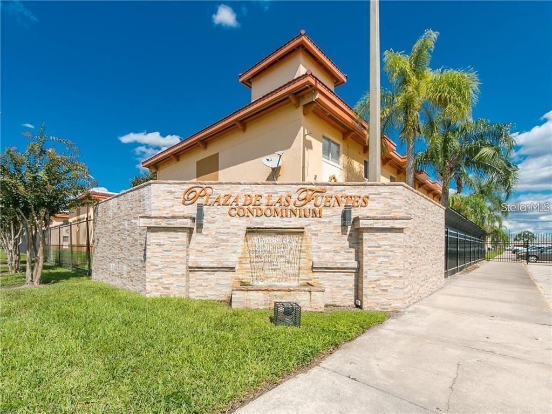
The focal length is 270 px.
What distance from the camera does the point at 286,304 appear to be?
591cm

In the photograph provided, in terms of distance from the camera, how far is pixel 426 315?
275 inches

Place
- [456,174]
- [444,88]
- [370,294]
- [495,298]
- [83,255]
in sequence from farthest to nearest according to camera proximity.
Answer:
[456,174]
[83,255]
[444,88]
[495,298]
[370,294]

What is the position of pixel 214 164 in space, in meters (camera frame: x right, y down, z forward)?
(-3.08, -2.11, 13.66)

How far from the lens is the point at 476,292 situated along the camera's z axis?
32.9ft

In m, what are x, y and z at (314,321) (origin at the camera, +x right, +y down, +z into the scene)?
(0.84, 2.49, 5.90)

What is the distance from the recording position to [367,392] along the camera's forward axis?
3.47 meters

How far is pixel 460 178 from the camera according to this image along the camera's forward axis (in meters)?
17.0

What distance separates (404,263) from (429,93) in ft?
26.4

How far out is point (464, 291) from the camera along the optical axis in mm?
10359

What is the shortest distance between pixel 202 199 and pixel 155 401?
5670mm

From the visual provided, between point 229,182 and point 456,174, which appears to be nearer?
point 229,182

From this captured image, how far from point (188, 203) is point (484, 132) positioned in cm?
1689

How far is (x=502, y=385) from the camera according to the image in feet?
12.1

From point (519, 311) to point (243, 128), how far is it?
11.3 meters

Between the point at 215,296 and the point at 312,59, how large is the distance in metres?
11.6

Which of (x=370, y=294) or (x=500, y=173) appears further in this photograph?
(x=500, y=173)

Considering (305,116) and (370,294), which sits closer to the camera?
(370,294)

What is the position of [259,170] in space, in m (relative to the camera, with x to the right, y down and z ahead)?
(-0.71, -1.55, 11.54)

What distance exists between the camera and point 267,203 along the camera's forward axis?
805cm

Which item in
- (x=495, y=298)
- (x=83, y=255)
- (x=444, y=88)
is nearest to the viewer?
(x=495, y=298)

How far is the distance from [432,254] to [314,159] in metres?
5.58

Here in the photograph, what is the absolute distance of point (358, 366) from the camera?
415 cm
